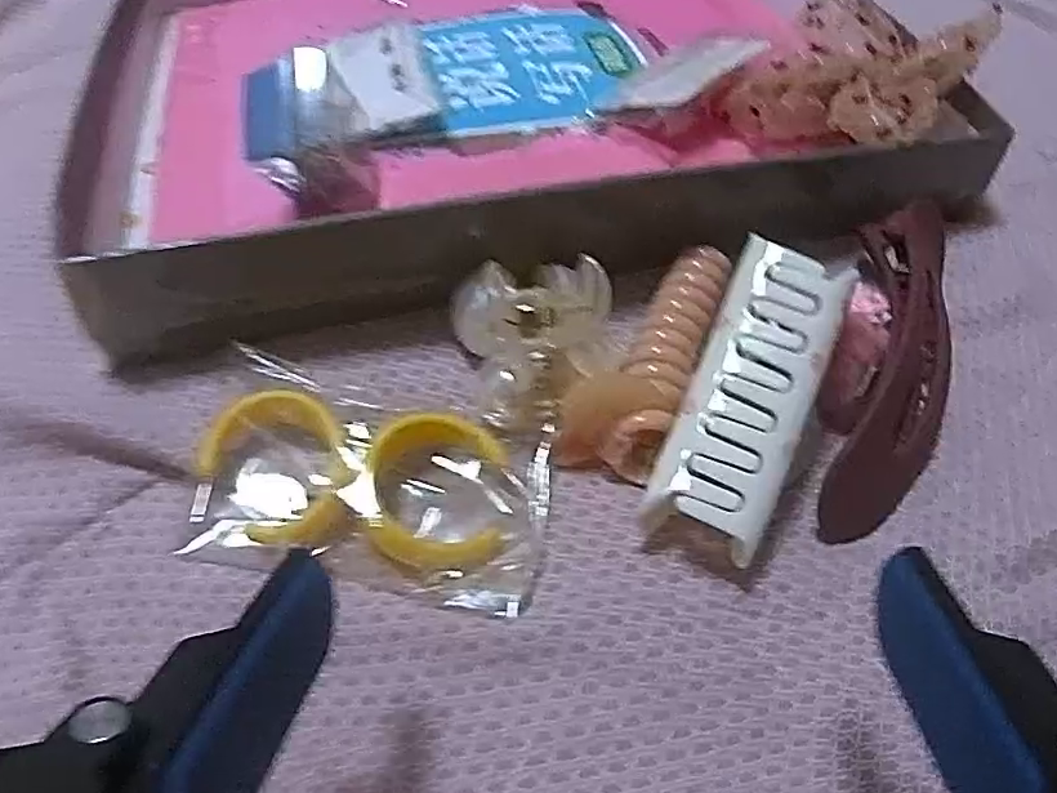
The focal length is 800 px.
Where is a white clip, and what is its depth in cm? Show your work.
Pixel: (750, 401)
Edges: (693, 376), (814, 425)
Apparent span = √((814 - 693)² + (425 - 376)²) = 131 px
Physical span ≈ 2.9 cm
Depth = focal length × physical span / apparent span = 800 × 2.9 / 131 = 17.7 cm
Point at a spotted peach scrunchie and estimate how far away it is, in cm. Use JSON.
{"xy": [860, 72], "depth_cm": 26.3}
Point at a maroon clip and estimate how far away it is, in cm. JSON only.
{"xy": [899, 388], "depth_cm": 18.6}
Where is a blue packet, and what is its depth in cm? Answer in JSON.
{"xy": [473, 85], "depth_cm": 27.8}
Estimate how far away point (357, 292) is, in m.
0.195
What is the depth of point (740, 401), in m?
0.171
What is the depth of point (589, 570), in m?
0.172
